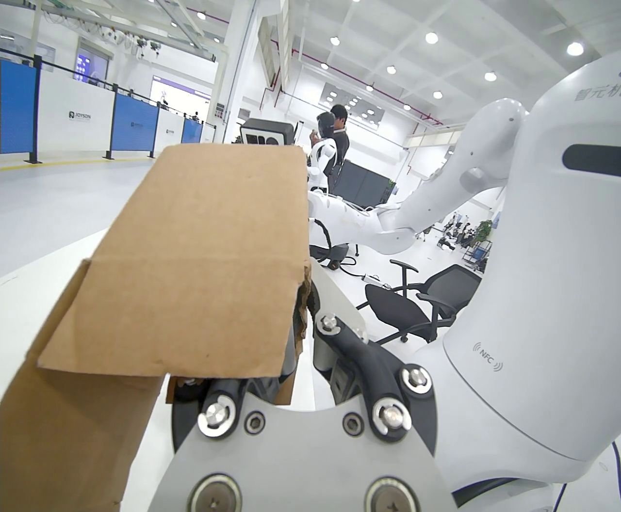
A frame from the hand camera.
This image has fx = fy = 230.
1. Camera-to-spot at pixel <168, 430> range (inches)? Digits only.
11.1
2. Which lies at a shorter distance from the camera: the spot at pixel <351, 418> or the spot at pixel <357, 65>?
spot at pixel <351, 418>
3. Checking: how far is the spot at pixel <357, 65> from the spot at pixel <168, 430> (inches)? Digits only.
318.7
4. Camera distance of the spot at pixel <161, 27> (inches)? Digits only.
180.2
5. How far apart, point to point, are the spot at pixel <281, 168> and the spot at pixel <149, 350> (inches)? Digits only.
3.6
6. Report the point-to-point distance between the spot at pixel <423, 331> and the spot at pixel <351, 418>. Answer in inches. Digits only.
61.0
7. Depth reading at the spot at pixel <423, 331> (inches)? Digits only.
54.3
